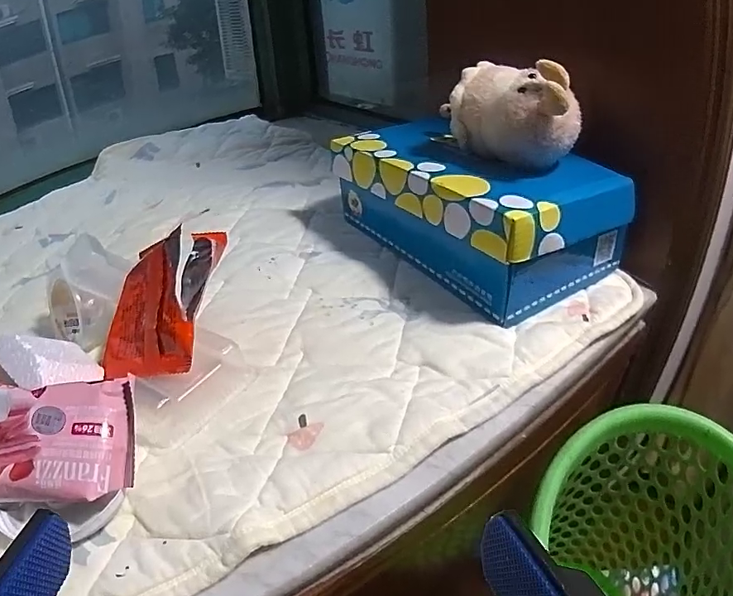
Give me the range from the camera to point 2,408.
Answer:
approximately 0.226 m
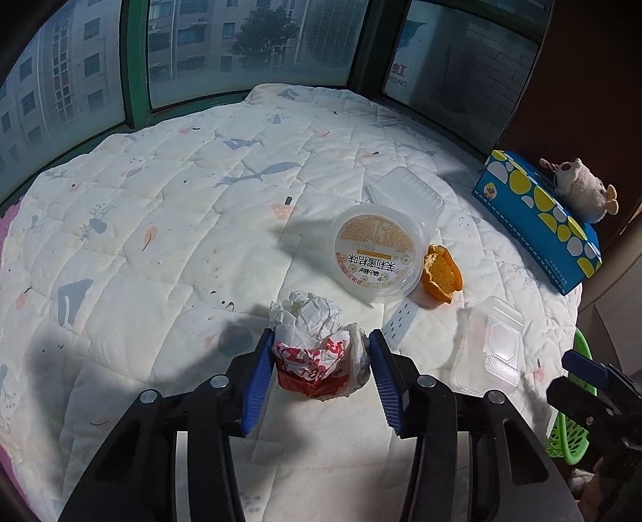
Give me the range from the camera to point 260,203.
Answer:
approximately 0.223 m
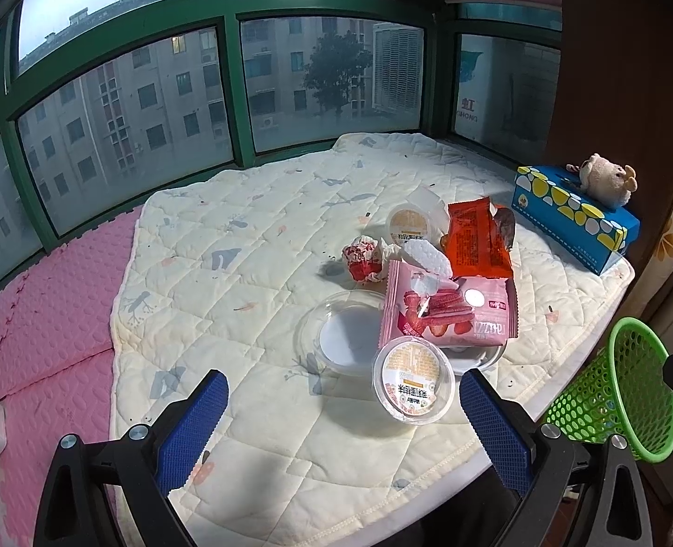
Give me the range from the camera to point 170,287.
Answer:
approximately 0.337 m
